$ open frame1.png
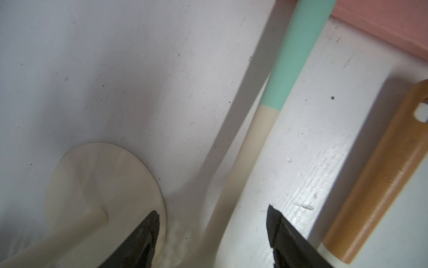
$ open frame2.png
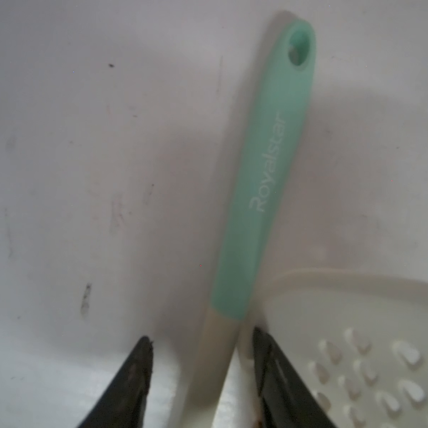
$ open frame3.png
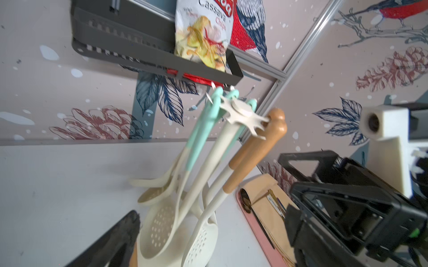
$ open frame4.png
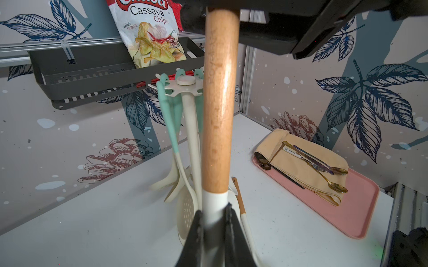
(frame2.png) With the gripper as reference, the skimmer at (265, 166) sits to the right.
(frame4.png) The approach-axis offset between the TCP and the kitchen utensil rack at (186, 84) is 14.4 cm.
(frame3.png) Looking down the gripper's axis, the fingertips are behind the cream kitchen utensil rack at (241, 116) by 9.9 cm.
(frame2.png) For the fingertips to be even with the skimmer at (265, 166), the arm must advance 2.1 cm.
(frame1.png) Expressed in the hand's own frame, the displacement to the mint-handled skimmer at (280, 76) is 4.2 cm right, 7.4 cm up and 3.4 cm forward.
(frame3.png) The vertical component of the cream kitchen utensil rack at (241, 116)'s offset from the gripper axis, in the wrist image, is 2.4 cm up.
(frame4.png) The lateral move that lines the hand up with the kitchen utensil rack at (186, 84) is 3.7 cm left.
